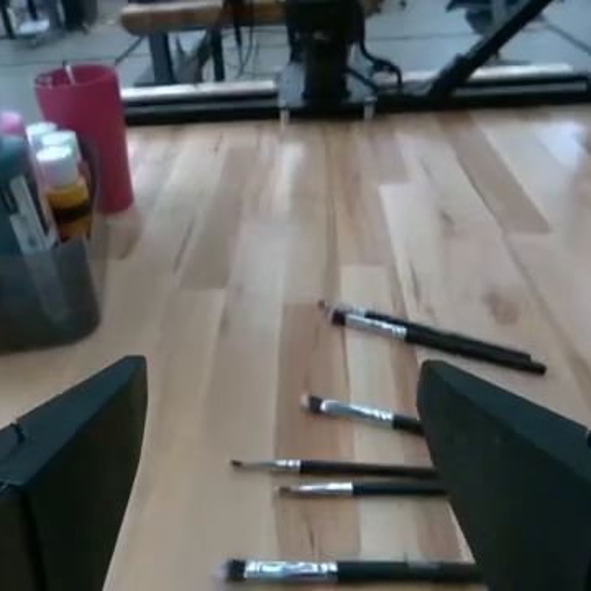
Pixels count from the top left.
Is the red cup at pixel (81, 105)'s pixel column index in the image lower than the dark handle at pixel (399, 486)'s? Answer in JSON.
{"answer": "yes"}
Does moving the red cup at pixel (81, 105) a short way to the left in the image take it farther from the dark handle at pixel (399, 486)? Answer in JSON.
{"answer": "yes"}
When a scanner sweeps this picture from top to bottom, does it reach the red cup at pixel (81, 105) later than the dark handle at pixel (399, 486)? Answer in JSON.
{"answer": "no"}
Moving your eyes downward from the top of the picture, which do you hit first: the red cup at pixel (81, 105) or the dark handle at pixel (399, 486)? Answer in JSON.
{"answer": "the red cup"}
